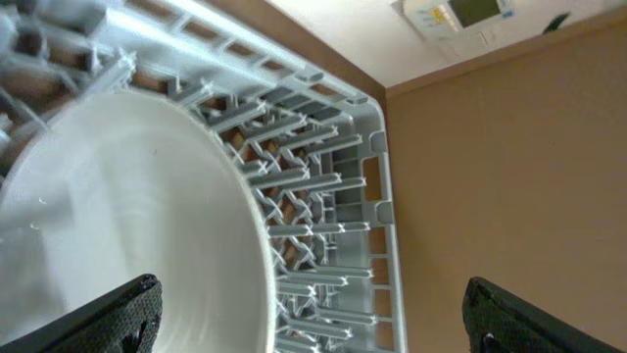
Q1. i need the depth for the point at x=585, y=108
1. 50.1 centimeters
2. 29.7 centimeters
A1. 1

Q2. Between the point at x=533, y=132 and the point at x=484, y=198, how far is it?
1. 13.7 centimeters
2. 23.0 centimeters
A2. 1

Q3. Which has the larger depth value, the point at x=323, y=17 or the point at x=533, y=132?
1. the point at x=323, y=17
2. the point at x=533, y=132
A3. 2

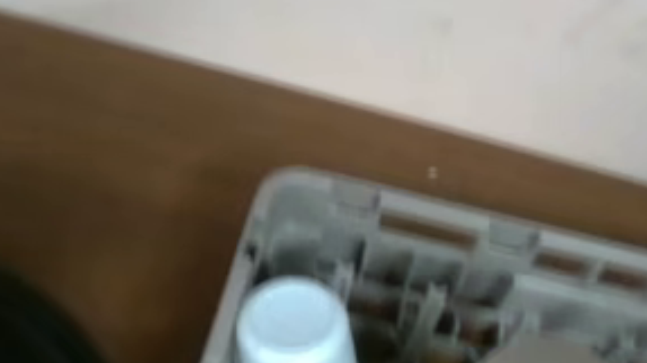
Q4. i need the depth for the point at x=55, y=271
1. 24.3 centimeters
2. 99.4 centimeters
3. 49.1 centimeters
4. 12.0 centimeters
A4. 3

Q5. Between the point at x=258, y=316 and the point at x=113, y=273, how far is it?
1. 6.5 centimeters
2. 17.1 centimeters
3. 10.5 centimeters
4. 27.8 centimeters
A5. 2

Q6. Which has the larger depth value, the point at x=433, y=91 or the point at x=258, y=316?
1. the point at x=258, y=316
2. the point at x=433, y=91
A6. 2

